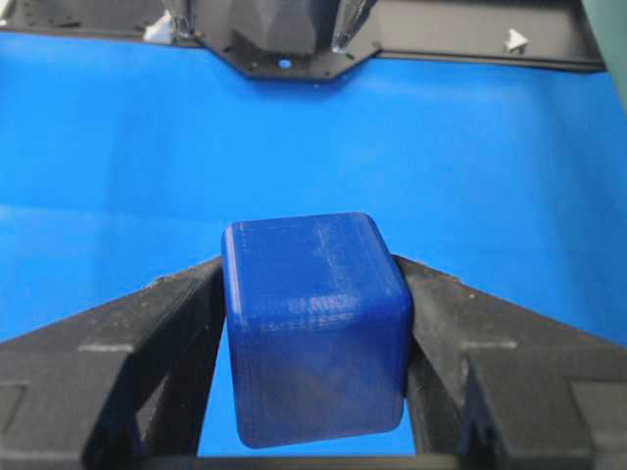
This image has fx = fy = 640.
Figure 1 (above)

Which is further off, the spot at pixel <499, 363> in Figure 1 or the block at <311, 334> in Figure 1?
block at <311, 334> in Figure 1
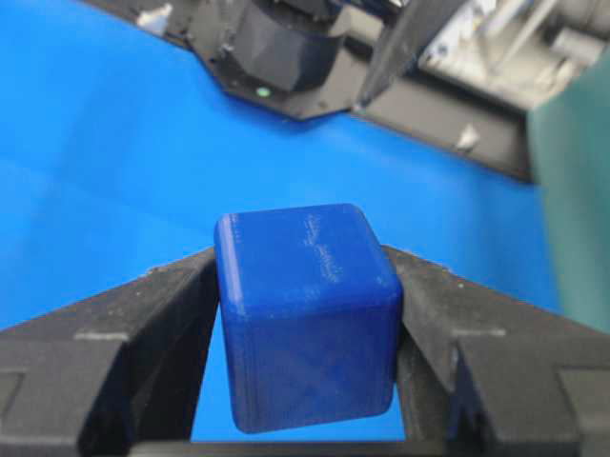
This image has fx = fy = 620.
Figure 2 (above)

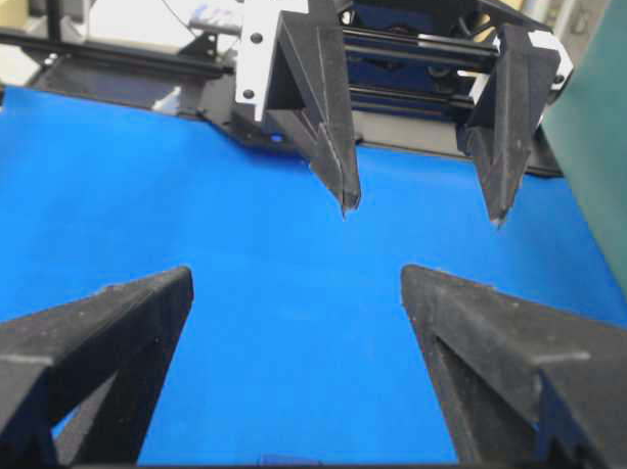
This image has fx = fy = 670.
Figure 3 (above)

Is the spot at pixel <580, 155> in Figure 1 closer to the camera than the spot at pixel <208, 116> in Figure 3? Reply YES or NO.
YES.
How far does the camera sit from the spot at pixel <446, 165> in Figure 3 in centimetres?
79.9
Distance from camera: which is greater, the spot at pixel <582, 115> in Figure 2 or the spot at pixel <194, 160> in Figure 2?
spot at pixel <582, 115> in Figure 2
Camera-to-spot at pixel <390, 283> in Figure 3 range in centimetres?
61.8
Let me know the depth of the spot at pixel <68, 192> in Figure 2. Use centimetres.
51.9
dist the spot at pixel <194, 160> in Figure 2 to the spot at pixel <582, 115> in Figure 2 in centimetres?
48.7
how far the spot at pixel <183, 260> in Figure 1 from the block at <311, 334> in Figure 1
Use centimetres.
42.6
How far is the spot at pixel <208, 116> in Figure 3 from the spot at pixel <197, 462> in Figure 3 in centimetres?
44.5
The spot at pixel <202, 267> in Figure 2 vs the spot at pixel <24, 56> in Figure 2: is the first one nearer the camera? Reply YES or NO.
YES.
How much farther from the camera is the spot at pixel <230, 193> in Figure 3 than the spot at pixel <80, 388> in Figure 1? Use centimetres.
60.4
